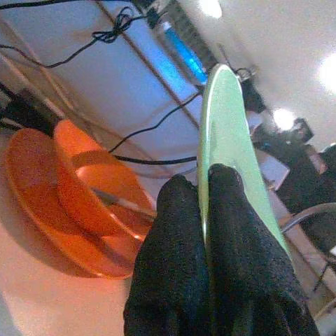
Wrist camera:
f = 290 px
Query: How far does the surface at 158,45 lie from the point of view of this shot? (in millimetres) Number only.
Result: 439
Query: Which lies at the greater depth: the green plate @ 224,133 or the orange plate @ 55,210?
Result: orange plate
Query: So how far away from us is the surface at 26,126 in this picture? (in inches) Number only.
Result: 15.1
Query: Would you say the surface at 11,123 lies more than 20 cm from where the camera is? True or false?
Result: True
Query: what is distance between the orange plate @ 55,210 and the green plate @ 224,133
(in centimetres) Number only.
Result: 21.0
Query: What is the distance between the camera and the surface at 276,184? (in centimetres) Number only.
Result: 56.4
